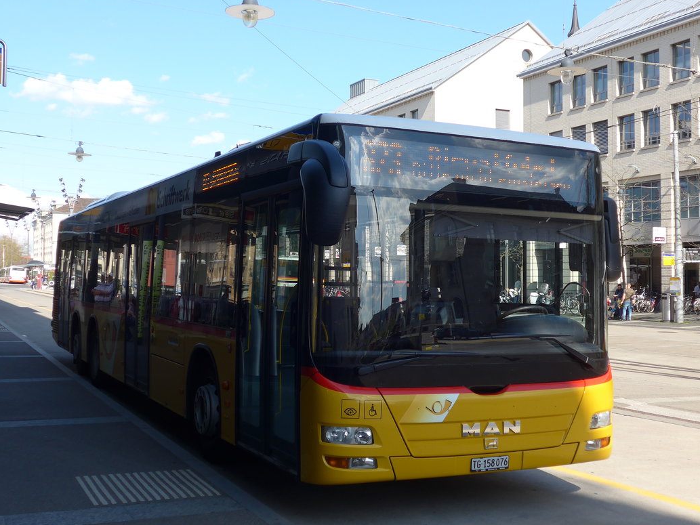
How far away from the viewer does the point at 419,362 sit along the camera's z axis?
5.38 metres

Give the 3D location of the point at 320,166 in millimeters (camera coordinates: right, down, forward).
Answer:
(-172, -563, 5018)

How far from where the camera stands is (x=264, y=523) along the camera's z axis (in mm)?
5580

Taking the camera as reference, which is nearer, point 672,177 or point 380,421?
point 380,421

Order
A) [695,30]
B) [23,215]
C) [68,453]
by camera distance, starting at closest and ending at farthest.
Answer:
[68,453] < [23,215] < [695,30]

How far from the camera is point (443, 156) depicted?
571cm

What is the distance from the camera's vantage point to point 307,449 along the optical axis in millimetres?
5405

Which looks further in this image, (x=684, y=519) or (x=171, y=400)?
(x=171, y=400)

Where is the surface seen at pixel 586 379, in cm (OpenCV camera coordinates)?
(166, 82, 593)

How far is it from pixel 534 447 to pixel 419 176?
1989 mm

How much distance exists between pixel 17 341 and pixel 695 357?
1589 centimetres

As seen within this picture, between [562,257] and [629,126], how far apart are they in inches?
1540

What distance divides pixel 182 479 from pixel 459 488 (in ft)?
7.22

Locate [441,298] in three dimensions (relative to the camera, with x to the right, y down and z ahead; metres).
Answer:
(0.59, 0.23, 5.49)

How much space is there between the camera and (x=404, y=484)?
668 centimetres

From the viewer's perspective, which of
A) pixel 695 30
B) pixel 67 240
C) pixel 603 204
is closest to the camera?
pixel 603 204

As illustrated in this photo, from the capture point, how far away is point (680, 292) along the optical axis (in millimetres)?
33338

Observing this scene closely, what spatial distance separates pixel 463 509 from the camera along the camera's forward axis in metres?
5.96

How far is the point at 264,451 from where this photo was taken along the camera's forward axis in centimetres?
611

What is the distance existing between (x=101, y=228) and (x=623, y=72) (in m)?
36.0

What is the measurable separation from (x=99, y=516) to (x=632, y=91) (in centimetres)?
4067

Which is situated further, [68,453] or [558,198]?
[68,453]

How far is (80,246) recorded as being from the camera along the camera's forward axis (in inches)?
536
